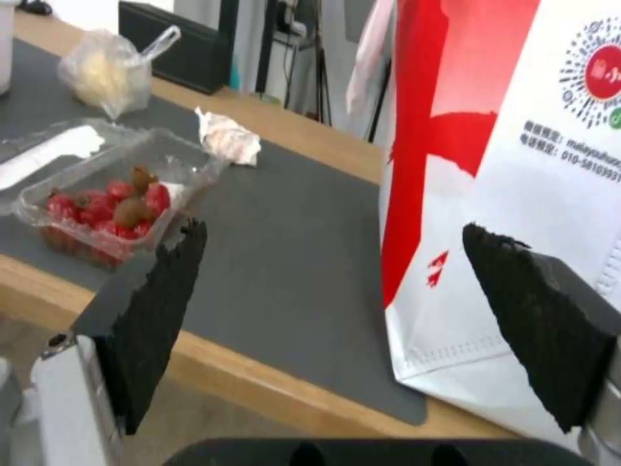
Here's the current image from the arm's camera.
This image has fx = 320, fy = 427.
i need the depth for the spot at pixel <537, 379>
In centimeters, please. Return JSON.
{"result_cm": 9.1}
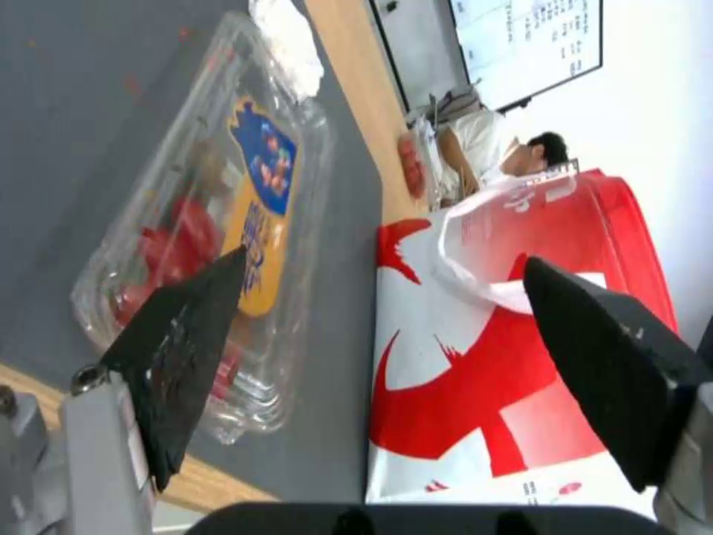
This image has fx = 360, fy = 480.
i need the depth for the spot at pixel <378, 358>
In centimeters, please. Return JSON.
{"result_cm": 41.7}
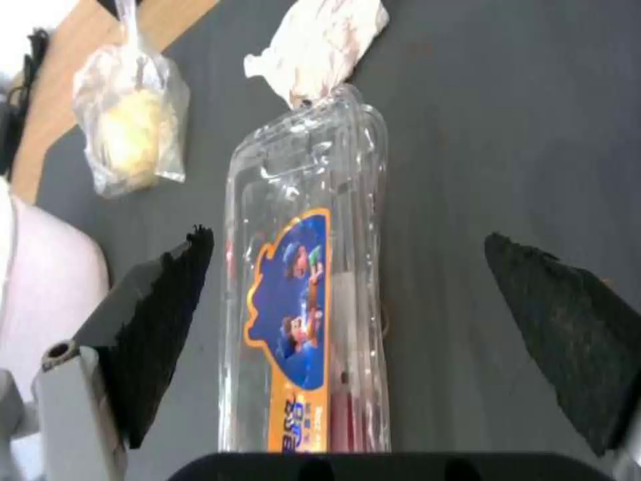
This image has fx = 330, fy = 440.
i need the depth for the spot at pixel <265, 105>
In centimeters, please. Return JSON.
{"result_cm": 26.9}
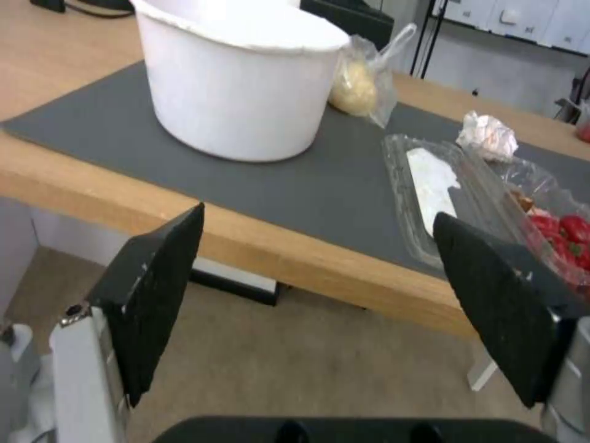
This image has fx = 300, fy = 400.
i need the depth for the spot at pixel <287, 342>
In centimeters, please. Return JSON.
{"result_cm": 110.6}
